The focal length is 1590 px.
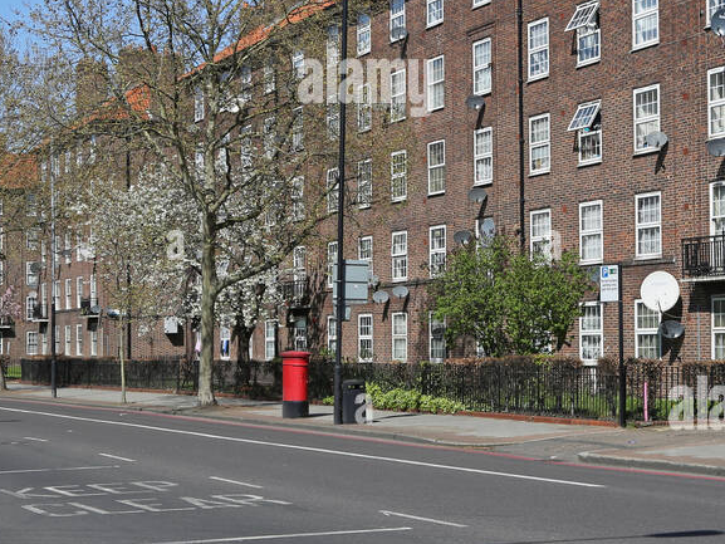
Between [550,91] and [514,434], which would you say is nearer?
[514,434]

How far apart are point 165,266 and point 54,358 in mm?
14107

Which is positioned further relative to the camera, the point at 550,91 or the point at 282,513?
the point at 550,91

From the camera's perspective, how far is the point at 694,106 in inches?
1499

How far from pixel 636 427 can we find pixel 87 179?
26.6 m

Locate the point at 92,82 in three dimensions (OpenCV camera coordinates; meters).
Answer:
(-7.24, -5.08, 42.24)

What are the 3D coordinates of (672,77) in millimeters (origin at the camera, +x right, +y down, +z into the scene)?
(7674, -4807, 38941)

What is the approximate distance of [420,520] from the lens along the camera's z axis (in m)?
16.2

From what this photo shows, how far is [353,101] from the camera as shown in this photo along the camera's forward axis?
4541cm

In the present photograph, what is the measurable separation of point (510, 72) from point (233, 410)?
13081 mm

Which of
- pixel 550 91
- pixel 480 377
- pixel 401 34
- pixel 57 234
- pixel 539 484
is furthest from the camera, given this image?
pixel 57 234

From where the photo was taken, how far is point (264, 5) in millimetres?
41599

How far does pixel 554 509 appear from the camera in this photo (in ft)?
57.4

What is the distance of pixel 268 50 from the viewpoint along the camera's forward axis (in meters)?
42.3

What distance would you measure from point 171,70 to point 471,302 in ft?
32.8

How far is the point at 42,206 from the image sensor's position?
6249 cm

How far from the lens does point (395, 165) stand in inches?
1780

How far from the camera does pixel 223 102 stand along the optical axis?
42.7m

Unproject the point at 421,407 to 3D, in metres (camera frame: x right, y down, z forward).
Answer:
(1.45, 3.30, 39.24)

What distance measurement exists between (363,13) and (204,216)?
9006 mm

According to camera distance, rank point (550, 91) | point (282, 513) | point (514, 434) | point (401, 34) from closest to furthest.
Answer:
point (282, 513), point (514, 434), point (550, 91), point (401, 34)

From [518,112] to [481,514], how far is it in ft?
101

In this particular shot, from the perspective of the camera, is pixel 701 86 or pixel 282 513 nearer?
pixel 282 513
